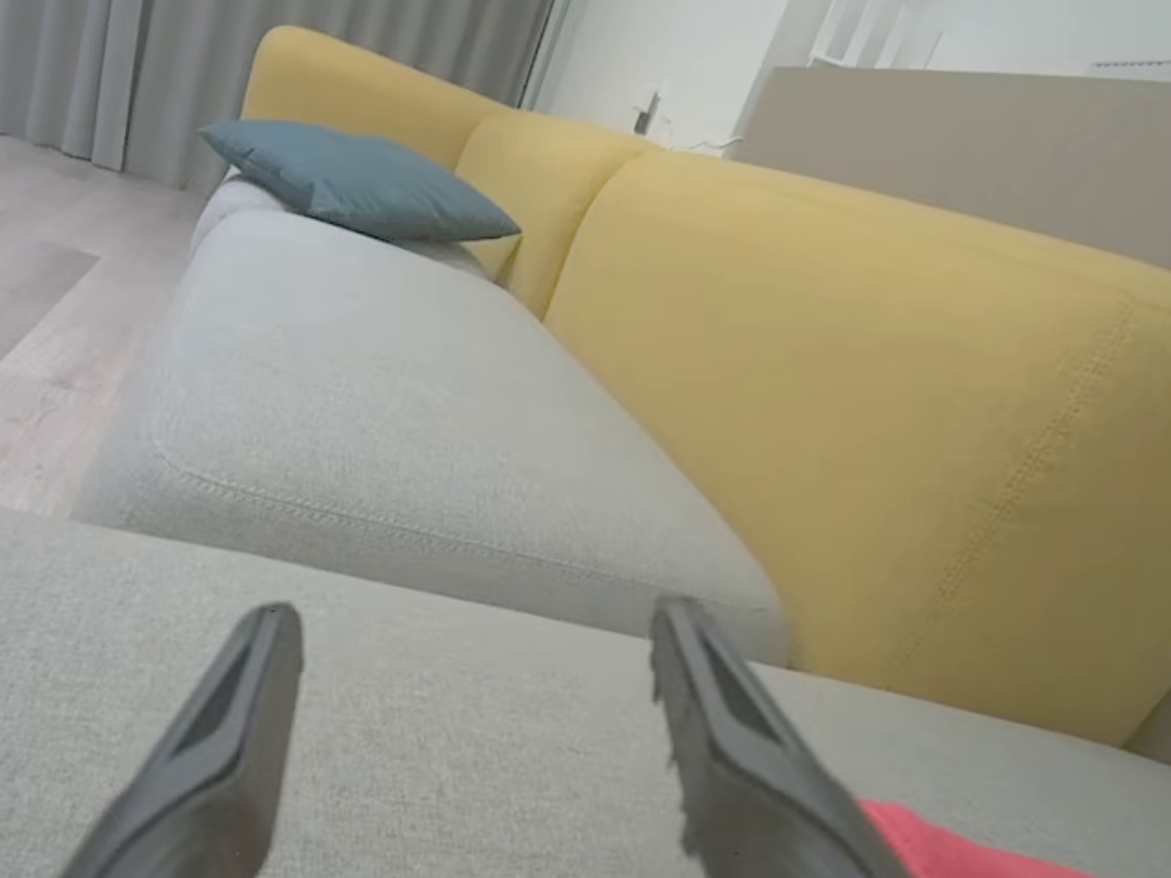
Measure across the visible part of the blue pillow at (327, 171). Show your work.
True size ≈ 64.6 cm
Endpoints: (202, 133), (517, 229)
Size in pixels = √((517 − 202)² + (229 − 133)²) = 329 px
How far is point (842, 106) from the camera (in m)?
1.475
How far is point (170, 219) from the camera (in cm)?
285.8
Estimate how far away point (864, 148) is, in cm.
139.5
